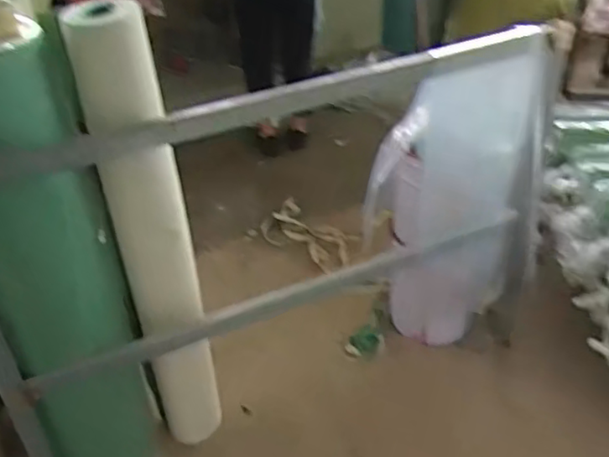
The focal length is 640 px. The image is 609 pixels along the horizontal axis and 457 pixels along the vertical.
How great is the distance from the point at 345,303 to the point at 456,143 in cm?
64.2

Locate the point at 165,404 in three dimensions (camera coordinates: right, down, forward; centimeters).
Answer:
(-38.7, 49.1, 175.5)

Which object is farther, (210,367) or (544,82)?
(210,367)

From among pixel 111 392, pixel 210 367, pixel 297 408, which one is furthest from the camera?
pixel 297 408

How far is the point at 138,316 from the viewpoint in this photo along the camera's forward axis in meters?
1.580

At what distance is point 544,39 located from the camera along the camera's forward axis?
5.125ft

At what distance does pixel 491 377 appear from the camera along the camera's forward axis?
2.083 metres

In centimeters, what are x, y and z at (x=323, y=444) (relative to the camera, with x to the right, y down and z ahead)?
(6.0, 68.2, 199.1)

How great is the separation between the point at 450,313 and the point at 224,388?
0.780 metres

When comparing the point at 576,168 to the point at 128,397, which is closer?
the point at 128,397

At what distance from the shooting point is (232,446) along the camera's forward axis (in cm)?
190.4

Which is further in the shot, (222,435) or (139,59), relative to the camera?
(222,435)

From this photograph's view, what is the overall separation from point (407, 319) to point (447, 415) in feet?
1.098

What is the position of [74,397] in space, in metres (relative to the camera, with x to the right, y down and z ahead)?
(-0.534, 0.393, 1.455)

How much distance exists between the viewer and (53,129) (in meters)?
1.185

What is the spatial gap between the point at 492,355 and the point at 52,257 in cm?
147.0

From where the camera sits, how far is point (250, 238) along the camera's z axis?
278.1cm

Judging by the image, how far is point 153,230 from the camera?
1.485 m

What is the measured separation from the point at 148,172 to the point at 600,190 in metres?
1.343

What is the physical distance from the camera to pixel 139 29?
1.244 metres

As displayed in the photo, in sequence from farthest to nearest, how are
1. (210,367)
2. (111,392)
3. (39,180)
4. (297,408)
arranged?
(297,408) → (210,367) → (111,392) → (39,180)

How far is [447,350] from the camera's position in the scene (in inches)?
85.17

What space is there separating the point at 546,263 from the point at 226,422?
3.566 ft
